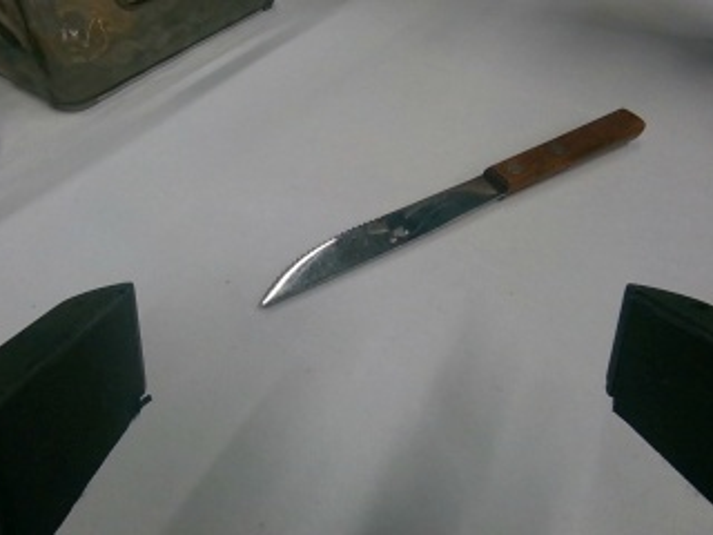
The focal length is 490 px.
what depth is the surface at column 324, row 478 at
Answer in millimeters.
Approx. 122 millimeters.
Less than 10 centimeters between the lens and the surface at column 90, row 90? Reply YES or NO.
NO.
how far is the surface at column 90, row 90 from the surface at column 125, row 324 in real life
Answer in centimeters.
Approx. 16.0 centimeters.
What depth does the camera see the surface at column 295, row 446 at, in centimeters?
Approx. 12.6 centimeters.
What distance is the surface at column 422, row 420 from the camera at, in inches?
Approx. 5.4 inches.
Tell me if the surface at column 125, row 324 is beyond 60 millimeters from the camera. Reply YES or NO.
YES.
